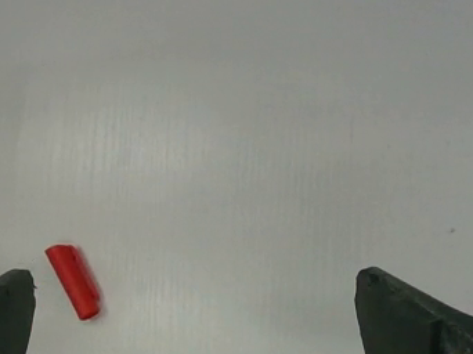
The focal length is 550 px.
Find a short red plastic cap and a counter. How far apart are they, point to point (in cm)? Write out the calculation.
Short red plastic cap: at (75, 280), depth ≈ 27.4 cm
Counter: at (300, 93), depth ≈ 26.1 cm
Difference across the image ≈ 14.4 cm
Depth difference = 27.4 - 26.1 = 1.3 cm
Total distance = √(difference across the image² + depth difference²) = √(14.4² + 1.3²) = 14.5 cm
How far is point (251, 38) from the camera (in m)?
0.27
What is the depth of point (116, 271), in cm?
27.6
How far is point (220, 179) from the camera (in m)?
0.27
